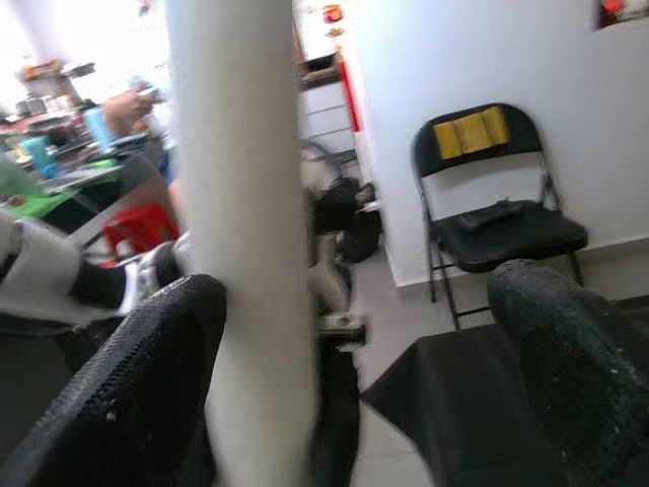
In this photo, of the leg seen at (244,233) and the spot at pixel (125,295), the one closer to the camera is the leg seen at (244,233).
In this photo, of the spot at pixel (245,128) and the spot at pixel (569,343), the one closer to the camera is the spot at pixel (569,343).
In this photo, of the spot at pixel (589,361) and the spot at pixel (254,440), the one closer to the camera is the spot at pixel (589,361).
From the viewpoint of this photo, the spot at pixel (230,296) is ten centimetres away.
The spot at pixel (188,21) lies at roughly eight centimetres from the camera.
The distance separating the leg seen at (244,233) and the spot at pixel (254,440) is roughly six centimetres.
